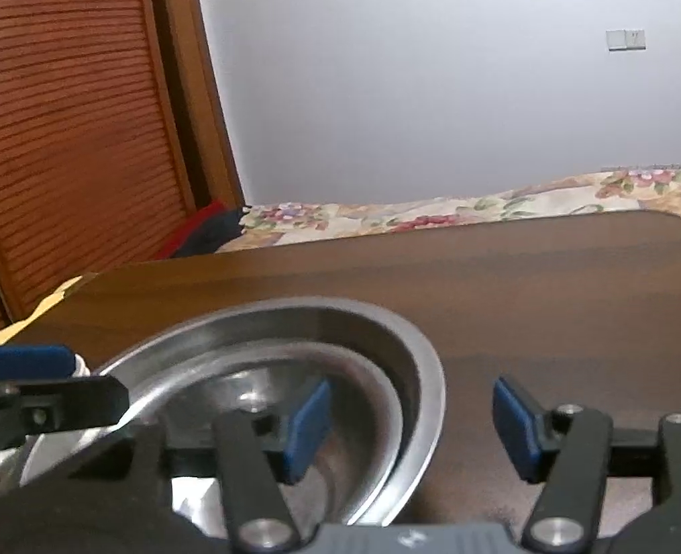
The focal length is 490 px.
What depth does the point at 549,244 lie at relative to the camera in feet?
1.194

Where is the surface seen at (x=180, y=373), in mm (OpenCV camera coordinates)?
(-71, 42, 206)

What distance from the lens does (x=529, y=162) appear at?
6.884 feet

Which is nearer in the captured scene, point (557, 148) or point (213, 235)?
point (213, 235)

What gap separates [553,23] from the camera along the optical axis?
5.871ft

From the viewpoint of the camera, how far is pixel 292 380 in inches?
7.62

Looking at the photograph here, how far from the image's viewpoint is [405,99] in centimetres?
218.2

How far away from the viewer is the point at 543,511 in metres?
0.059

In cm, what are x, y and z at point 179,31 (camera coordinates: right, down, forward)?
(-84.1, -120.0, 216.5)

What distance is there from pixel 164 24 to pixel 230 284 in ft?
4.185

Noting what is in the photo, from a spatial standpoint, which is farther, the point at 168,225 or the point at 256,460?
the point at 168,225

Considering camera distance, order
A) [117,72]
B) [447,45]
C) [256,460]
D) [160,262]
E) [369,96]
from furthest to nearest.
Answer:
[369,96]
[447,45]
[117,72]
[160,262]
[256,460]

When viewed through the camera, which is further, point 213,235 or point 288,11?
point 288,11

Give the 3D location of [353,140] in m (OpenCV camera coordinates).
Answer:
(0.053, -0.667, 2.364)

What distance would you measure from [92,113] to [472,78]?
1.593 m

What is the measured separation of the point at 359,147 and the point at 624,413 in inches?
89.98

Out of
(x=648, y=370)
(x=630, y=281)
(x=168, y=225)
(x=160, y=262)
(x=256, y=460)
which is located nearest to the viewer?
(x=256, y=460)

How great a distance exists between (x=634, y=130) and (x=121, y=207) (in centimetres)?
203.8

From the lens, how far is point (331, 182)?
250.5 centimetres

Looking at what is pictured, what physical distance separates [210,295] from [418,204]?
3.892 ft

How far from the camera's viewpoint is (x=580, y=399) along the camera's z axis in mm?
206

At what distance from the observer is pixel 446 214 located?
4.624 ft

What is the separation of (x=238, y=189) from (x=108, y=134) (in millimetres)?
1456
